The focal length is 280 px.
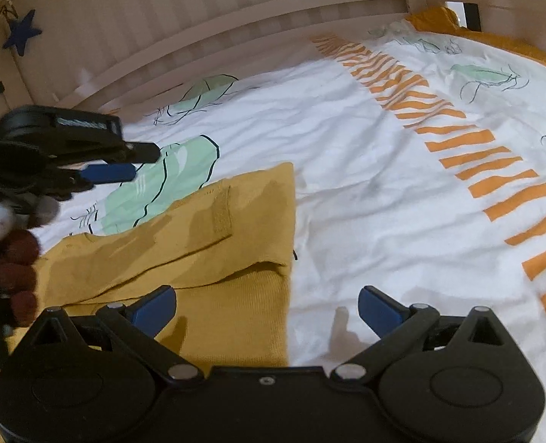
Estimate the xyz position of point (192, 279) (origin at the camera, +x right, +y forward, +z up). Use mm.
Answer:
(-65, 220, -47)

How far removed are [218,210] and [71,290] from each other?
8.17 inches

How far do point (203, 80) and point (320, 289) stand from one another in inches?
34.27

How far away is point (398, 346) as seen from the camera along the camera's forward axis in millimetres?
65

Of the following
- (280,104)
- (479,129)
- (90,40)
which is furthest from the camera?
(90,40)

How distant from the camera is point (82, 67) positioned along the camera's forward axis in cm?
89.9

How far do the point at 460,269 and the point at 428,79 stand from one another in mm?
373

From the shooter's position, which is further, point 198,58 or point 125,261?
point 198,58

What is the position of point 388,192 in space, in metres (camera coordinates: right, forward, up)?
(0.100, 0.231, 0.025)

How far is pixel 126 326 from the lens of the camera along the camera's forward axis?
0.072m

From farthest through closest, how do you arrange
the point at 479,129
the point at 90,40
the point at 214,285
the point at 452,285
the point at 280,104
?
the point at 90,40 > the point at 280,104 > the point at 479,129 > the point at 214,285 > the point at 452,285

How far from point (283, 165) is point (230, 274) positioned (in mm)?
139

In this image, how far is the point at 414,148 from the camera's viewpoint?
26.4 cm

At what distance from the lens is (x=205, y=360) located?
0.162 m

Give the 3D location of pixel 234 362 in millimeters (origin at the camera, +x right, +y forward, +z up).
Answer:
(-23, 157, -86)

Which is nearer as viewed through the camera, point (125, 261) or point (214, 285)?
point (214, 285)

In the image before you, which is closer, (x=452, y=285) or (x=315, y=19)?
(x=452, y=285)

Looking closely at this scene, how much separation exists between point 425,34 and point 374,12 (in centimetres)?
33.9

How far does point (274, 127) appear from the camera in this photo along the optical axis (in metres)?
0.407

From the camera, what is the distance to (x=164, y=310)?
0.114 metres

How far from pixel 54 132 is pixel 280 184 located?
0.207 m

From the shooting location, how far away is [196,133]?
19.32 inches

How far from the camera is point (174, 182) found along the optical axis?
394 mm
